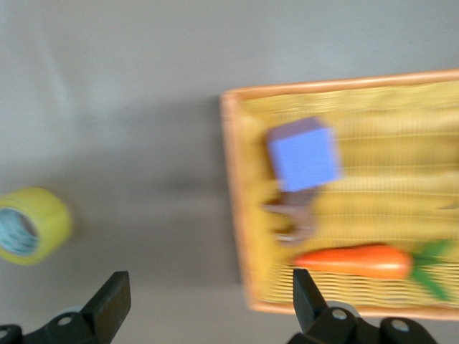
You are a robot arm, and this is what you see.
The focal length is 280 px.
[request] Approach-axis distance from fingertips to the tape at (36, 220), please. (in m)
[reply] 0.224
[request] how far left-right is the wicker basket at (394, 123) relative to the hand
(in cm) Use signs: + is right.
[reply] +20.9
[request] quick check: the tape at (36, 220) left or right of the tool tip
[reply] left
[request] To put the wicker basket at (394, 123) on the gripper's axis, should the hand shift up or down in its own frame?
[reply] up
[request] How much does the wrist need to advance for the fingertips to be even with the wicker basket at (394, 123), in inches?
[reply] 7.0
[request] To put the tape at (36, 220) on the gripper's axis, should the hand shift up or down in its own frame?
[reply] down
